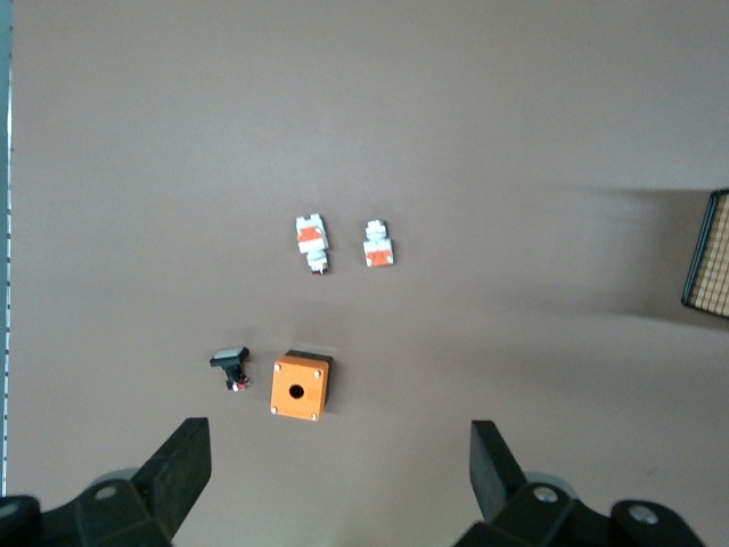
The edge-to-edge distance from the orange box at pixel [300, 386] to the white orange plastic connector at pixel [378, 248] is 15 cm.
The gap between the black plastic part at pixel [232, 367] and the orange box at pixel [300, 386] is 6 cm.
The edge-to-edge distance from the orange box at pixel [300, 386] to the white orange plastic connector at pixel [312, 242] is 12 cm.
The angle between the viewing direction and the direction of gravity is 10°.
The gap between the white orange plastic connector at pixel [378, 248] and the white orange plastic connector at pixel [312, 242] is 6 cm.
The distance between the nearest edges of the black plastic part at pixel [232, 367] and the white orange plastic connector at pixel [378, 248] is 24 cm.
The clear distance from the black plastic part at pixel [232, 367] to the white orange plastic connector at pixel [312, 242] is 17 cm.
